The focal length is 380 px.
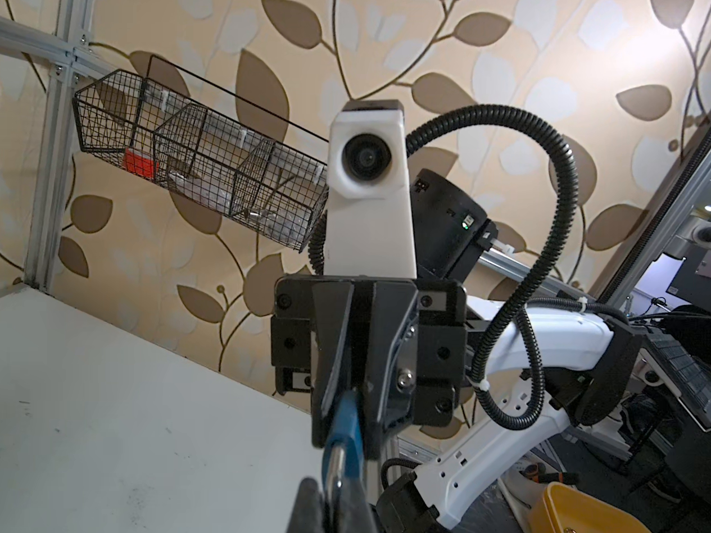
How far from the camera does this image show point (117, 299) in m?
0.770

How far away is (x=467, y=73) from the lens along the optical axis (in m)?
0.641

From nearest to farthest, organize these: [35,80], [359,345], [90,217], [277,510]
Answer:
[359,345] < [277,510] < [35,80] < [90,217]

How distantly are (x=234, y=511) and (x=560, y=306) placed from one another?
1.603 feet

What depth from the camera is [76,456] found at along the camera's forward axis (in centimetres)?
45.7

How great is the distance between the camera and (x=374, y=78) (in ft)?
2.121

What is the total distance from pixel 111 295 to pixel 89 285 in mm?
50

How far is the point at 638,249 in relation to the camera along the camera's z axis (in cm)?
67.7

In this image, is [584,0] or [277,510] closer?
[277,510]

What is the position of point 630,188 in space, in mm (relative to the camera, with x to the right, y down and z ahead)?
(466, -122, 677)

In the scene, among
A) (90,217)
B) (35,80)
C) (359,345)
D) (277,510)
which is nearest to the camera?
(359,345)

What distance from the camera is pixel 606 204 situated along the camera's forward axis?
2.246 ft

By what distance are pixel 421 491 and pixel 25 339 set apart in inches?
25.85

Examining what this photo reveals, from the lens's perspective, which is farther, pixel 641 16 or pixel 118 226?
pixel 118 226

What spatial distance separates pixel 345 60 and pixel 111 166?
0.477 m

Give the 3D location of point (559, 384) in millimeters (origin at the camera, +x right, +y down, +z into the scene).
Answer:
(239, 131, 451)

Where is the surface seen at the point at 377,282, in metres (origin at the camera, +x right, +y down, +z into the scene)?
(0.010, 0.007, 0.174)

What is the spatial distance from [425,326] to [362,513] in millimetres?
120

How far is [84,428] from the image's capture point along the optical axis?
1.625ft

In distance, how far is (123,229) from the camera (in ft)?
2.407

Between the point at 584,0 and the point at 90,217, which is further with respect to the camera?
the point at 90,217

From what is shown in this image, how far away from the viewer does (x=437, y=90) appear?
2.127 feet

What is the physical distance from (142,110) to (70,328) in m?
0.387
